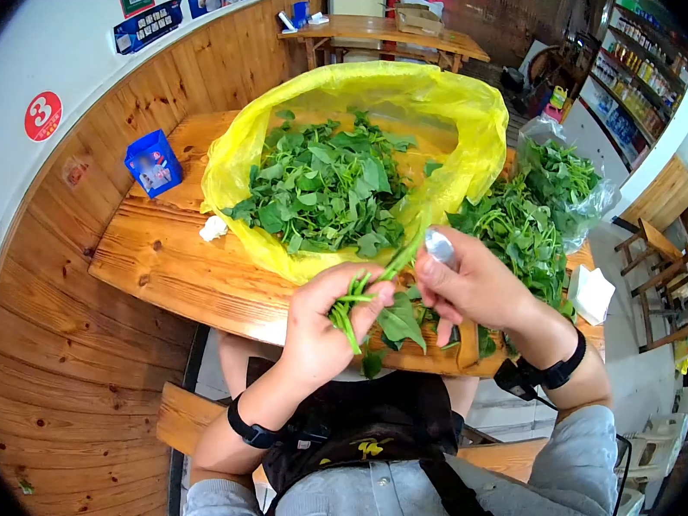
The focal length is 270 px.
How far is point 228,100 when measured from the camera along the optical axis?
3.019 ft

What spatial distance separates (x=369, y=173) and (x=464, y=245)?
0.779 ft

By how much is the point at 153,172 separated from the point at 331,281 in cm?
51.4

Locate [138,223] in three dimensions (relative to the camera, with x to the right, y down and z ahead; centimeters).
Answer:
(-47.1, -7.7, 47.2)

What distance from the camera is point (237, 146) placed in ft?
1.43

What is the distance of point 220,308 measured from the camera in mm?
394

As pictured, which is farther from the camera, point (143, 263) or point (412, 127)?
point (412, 127)

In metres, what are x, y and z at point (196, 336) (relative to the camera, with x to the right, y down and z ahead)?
(-0.642, 0.344, 0.991)

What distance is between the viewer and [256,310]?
0.39 metres

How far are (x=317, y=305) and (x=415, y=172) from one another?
0.42m

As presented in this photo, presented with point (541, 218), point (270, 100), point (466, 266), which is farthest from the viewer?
point (270, 100)

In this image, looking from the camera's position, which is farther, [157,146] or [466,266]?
[157,146]

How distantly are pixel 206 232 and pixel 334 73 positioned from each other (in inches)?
14.45

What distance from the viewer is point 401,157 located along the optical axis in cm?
54.5

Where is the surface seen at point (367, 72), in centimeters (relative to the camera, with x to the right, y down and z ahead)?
(4.4, -34.3, 40.4)

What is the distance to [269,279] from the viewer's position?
419mm

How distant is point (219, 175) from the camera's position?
0.41 metres

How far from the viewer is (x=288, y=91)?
393 mm

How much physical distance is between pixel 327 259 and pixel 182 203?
365mm

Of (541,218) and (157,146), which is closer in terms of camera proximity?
(541,218)

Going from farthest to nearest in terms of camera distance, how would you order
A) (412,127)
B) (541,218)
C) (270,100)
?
(412,127) → (270,100) → (541,218)

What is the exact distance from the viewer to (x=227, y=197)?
0.41m

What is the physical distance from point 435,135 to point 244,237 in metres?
0.49
